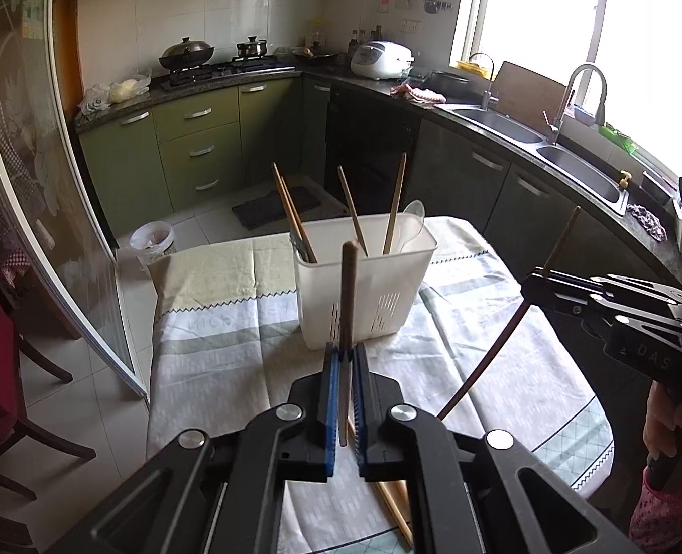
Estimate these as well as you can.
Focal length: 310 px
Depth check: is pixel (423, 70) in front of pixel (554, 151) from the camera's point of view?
no
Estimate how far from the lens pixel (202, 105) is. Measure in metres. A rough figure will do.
approximately 1.30 metres
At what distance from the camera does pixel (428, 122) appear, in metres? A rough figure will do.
approximately 1.03 metres
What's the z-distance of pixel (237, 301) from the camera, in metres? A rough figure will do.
approximately 0.43 metres
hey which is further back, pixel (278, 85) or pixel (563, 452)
pixel (278, 85)
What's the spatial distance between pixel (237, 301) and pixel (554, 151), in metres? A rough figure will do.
approximately 1.27 metres
